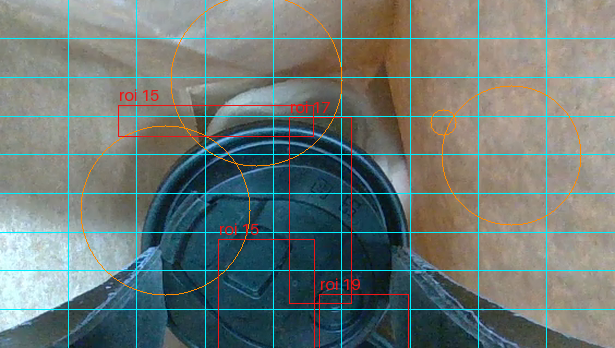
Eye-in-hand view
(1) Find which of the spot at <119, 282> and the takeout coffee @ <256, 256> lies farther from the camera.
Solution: I'd go with the takeout coffee @ <256, 256>.
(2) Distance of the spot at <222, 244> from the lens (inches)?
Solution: Close to 5.5 inches.
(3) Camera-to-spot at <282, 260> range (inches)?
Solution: 5.7 inches from the camera.
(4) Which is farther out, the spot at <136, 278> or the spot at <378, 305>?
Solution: I think the spot at <378, 305>.
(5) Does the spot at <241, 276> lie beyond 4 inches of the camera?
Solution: Yep.
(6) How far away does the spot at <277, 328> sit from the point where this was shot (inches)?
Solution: Close to 5.8 inches.
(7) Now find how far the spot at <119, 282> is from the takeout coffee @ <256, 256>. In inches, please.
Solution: Somewhere around 1.8 inches.
